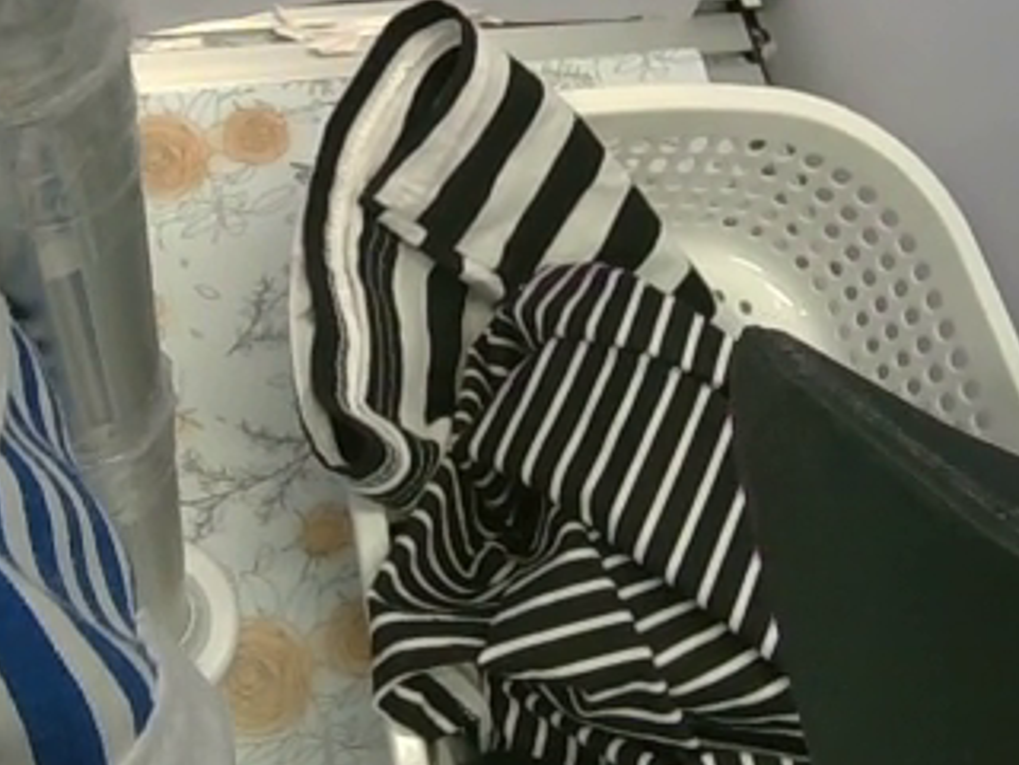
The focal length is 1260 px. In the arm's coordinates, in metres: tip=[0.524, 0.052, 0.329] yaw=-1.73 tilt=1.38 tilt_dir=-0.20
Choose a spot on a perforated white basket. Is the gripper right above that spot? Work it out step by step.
Perforated white basket: at (823, 234)
Spot straight below the gripper: (230, 699)
Gap right in the picture ≈ 0.220 m
Gap up in the picture ≈ 0.172 m
Picture right, in the arm's axes = (cos(yaw), sin(yaw)) = (cos(-1.73), sin(-1.73)) = (-0.159, -0.987)
Picture up, in the arm's axes = (-sin(yaw), cos(yaw)) = (0.987, -0.159)
Move = gap right × picture right + gap up × picture up = 0.220 × (-0.159, -0.987) + 0.172 × (0.987, -0.159) = (0.135, -0.244) m
Target = tip + move = (0.524, 0.052) + (0.135, -0.244) = (0.659, -0.192) m
Length of the move = √(0.135² + (-0.244)²) = 0.279 m
Lined up (within 0.02 m)? 0.279 ≥ 0.02, so no
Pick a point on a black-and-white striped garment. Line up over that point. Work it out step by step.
Black-and-white striped garment: at (511, 349)
Spot straight below the gripper: (230, 699)
Gap right in the picture ≈ 0.077 m
Gap up in the picture ≈ 0.094 m
Picture right, in the arm's axes = (cos(yaw), sin(yaw)) = (cos(-1.73), sin(-1.73)) = (-0.159, -0.987)
Picture up, in the arm's axes = (-sin(yaw), cos(yaw)) = (0.987, -0.159)
Move = gap right × picture right + gap up × picture up = 0.077 × (-0.159, -0.987) + 0.094 × (0.987, -0.159) = (0.081, -0.091) m
Target = tip + move = (0.524, 0.052) + (0.081, -0.091) = (0.605, -0.039) m
Length of the move = √(0.081² + (-0.091)²) = 0.122 m
Lined up before the move (within 0.02 m)? 0.122 ≥ 0.02, so no
